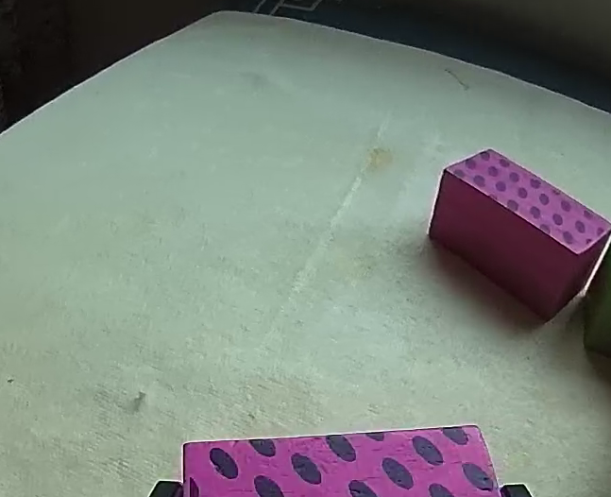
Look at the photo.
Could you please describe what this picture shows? A pale, cloth-like surface with a pink, dark-spotted block standing on it, a similar spotted block at the bottom edge between what look like dark gripper tips, and part of a green object at the right edge.
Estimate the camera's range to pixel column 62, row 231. Somewhere near 0.209 m.
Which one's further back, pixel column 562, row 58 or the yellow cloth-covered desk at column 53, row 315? That's pixel column 562, row 58.
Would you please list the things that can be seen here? There are two pink blocks with dark spots, part of a green object, a pale surface and what look like dark gripper tips.
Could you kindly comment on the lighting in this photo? The lighting is rather dim and uneven, with dark corners at the top and shaded sides on the objects.
